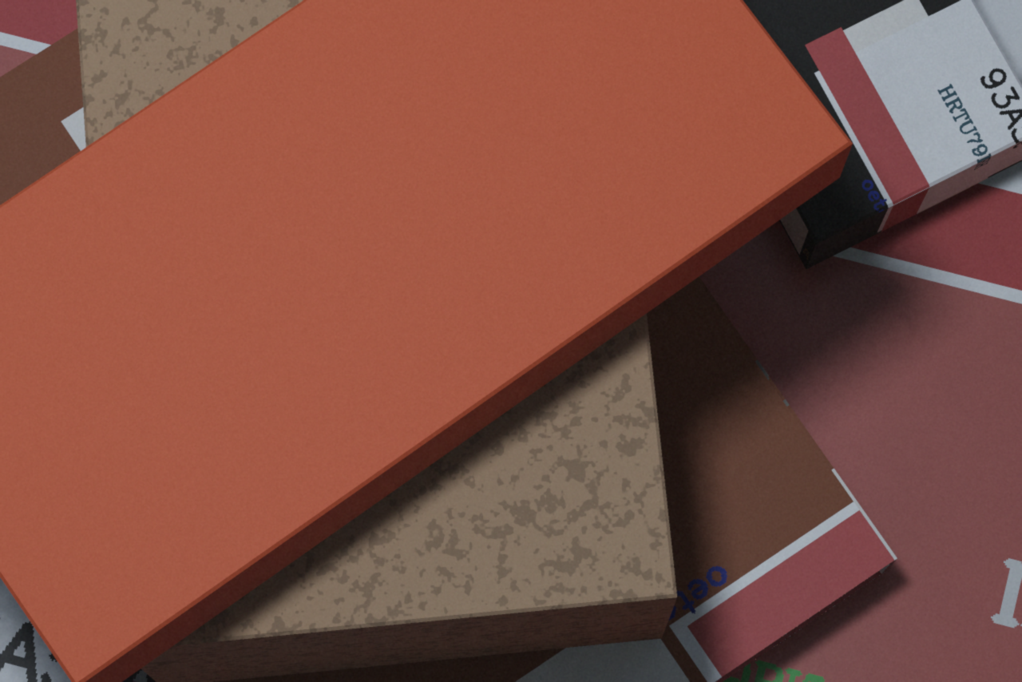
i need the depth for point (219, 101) The camera sees point (219, 101) at a depth of 70.0 centimeters.
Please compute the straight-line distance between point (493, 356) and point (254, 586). A straight line from point (493, 356) to point (254, 586) would be 8.0 centimeters long.
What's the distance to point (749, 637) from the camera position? The camera is separated from point (749, 637) by 78.9 centimeters.
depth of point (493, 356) Point (493, 356) lies at roughly 68.7 centimeters from the camera.
